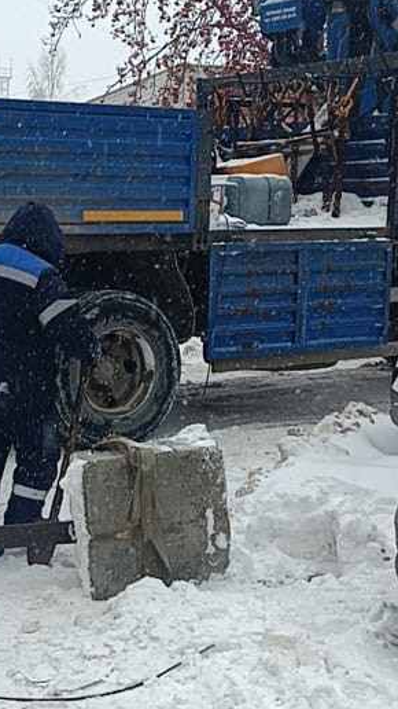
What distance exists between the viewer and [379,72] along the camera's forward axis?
9196mm

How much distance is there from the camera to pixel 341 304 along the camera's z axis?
29.3 ft

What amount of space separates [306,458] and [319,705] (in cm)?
278

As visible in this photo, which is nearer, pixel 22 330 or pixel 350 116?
pixel 22 330

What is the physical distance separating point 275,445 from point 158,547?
3203 mm

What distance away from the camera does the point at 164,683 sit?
408 centimetres

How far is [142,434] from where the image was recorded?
8108 mm

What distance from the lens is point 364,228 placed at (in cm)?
914

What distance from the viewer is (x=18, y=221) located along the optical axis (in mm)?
5716

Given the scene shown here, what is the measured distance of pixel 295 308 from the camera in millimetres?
8777

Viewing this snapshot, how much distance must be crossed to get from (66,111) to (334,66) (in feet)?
8.72

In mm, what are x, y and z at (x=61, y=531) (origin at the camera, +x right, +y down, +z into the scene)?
(-599, 762, 5283)

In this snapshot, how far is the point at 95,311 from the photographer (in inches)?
308

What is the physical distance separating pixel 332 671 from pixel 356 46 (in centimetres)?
708

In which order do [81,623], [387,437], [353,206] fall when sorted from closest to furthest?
1. [81,623]
2. [387,437]
3. [353,206]

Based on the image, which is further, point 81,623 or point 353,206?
point 353,206

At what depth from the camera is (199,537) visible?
503 centimetres

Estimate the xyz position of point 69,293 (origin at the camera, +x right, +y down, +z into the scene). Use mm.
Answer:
(-584, -268, 5605)

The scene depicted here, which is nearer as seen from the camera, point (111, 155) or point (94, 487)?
point (94, 487)

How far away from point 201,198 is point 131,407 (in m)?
1.41

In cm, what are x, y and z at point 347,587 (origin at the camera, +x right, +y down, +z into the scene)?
(60, 94, 492)

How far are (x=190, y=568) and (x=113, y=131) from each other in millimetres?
3594

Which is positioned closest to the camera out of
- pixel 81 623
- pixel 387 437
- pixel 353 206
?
pixel 81 623
